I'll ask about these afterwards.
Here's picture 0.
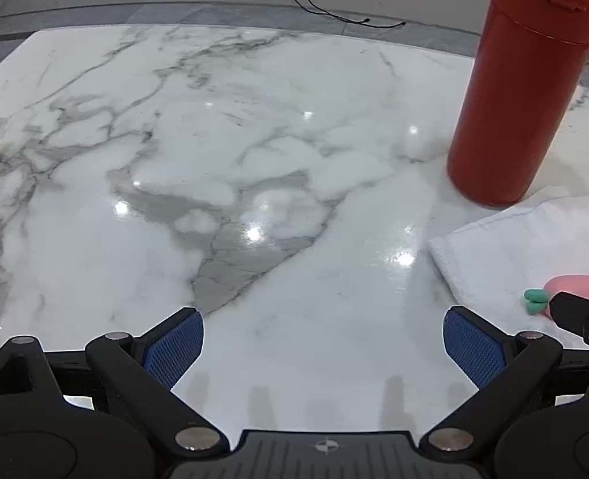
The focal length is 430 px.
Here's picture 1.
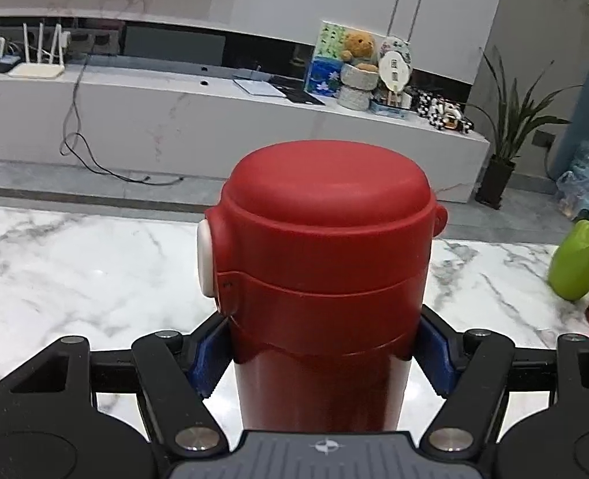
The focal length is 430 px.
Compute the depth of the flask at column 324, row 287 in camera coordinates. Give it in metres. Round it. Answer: 0.09
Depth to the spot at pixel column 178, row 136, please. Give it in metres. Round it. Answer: 1.39
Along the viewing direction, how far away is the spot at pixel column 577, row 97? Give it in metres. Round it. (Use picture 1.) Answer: 1.89
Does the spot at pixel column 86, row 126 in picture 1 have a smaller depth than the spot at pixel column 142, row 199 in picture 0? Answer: no
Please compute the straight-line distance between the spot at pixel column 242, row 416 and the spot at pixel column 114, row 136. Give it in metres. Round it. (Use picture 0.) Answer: 0.24
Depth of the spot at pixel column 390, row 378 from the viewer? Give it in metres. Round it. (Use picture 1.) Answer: 0.11
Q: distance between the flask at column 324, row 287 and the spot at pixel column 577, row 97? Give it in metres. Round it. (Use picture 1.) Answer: 2.48
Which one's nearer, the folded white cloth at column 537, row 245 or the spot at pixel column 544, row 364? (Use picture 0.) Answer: spot at pixel column 544, row 364
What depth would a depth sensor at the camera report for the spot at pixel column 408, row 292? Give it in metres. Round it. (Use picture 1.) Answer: 0.10
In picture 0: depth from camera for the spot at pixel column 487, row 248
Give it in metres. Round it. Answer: 0.24
